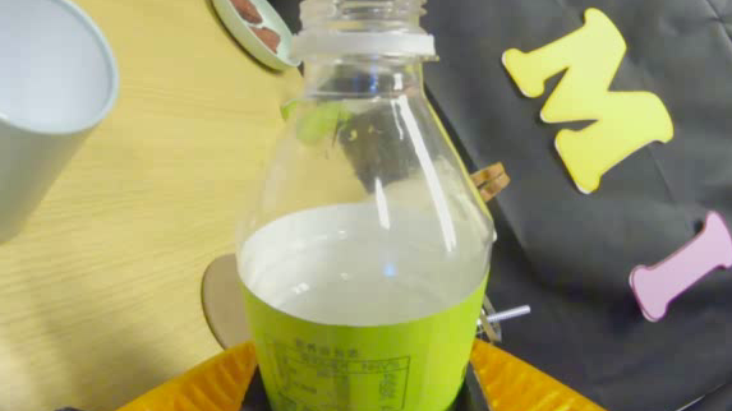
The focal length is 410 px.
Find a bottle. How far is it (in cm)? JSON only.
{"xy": [366, 229], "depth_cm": 8.5}
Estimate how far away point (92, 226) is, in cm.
19.1
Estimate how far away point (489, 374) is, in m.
0.11
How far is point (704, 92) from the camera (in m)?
0.64
